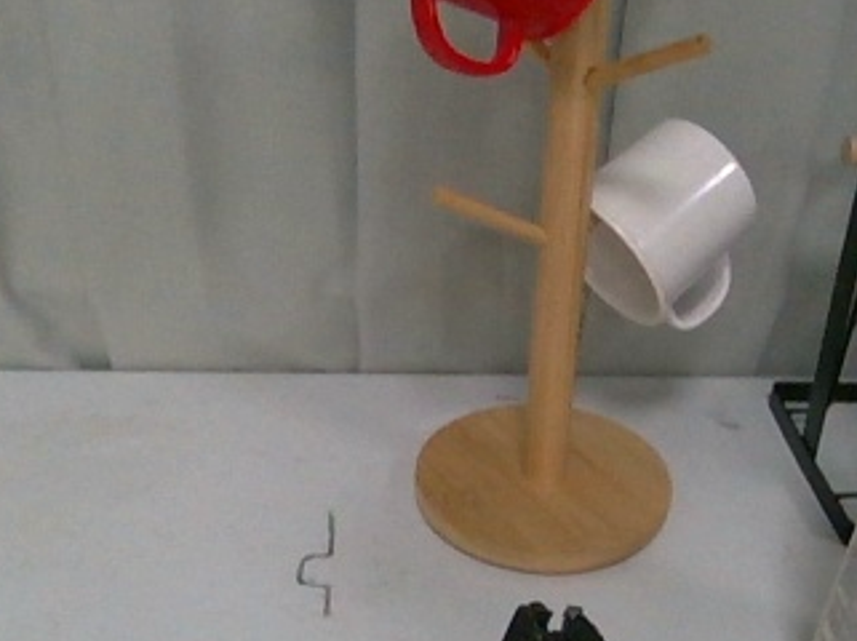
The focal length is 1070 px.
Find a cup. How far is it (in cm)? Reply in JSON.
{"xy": [674, 201], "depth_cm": 44.8}
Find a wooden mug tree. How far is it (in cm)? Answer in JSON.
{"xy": [543, 487], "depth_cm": 51.0}
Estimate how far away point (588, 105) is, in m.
0.42
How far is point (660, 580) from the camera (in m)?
0.48
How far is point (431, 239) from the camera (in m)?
0.55
